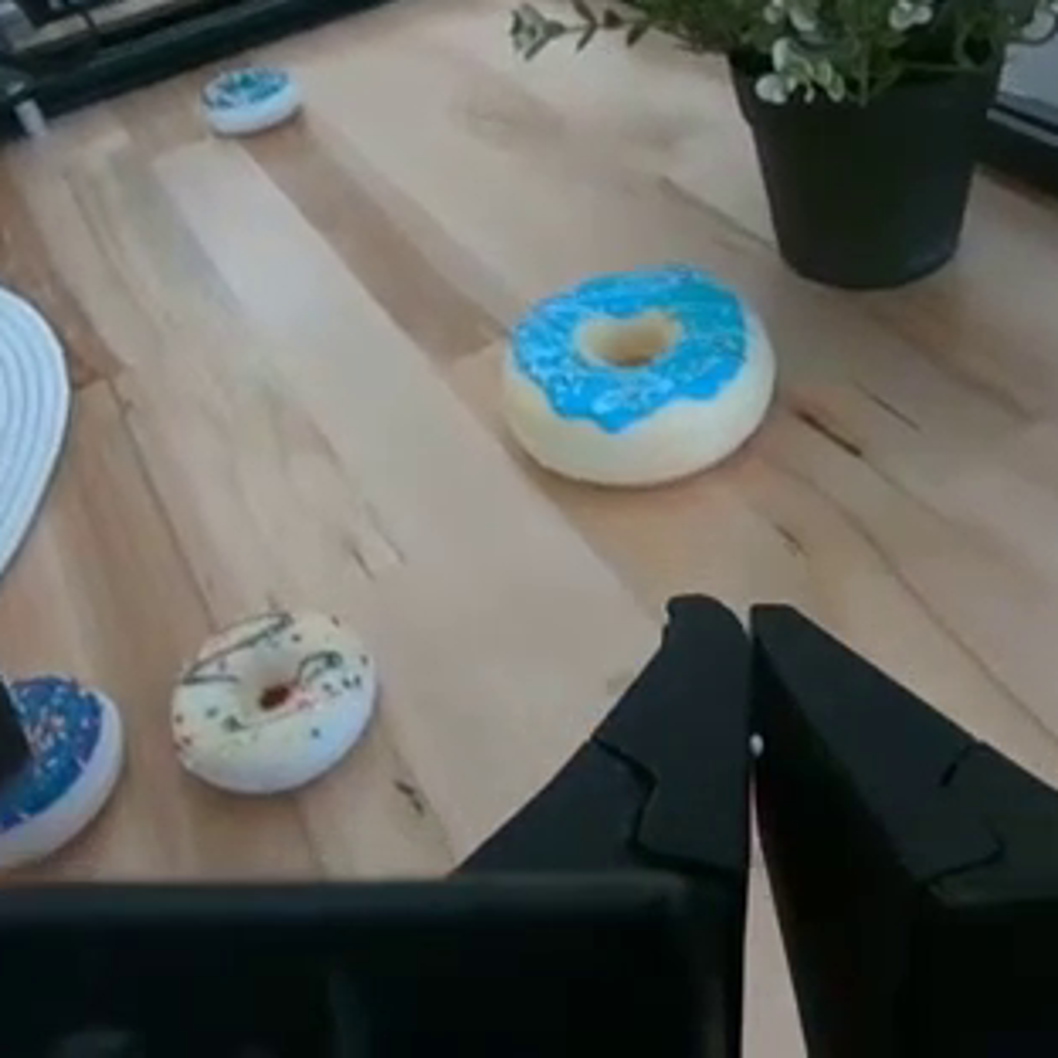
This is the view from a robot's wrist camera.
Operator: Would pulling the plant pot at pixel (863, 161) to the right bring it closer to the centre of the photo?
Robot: no
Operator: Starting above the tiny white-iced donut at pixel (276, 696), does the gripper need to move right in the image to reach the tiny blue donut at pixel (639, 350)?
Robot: yes
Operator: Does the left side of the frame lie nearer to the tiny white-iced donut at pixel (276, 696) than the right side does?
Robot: yes
